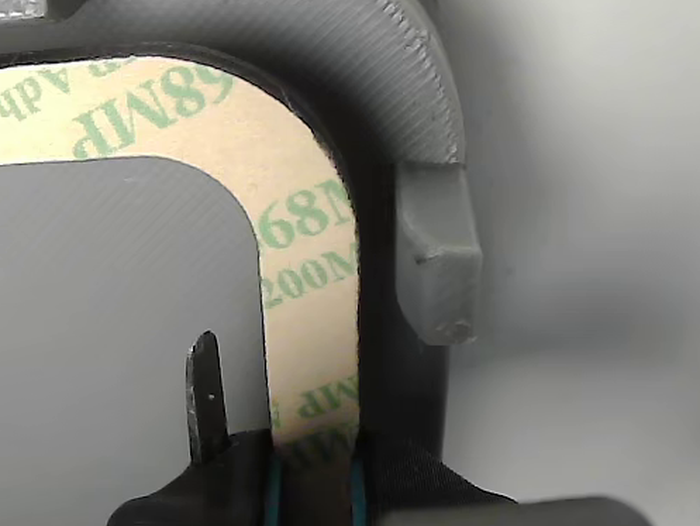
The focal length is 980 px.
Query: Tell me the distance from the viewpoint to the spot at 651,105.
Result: It's roughly 169 mm from the lens.
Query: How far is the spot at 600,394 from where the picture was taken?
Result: Close to 204 mm.
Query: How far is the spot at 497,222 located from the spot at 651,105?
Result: Straight line: 37 mm.
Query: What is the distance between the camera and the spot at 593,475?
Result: I'd say 217 mm.
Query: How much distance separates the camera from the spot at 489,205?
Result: The depth is 181 mm.
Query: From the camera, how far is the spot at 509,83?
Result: It's about 168 mm away.
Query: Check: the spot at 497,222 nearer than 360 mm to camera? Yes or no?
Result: Yes.
